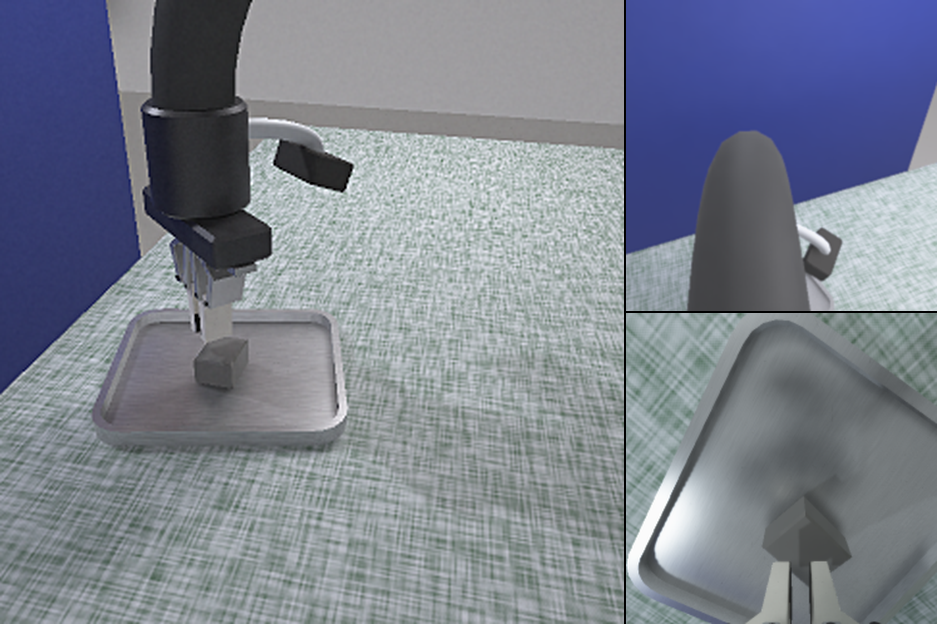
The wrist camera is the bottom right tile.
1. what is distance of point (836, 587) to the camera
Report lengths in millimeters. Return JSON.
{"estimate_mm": 177}
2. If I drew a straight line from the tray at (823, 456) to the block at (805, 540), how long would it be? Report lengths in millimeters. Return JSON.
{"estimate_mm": 48}
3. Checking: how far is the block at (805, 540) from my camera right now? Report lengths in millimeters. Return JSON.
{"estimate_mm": 140}
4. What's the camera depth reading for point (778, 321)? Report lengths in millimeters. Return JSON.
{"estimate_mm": 126}
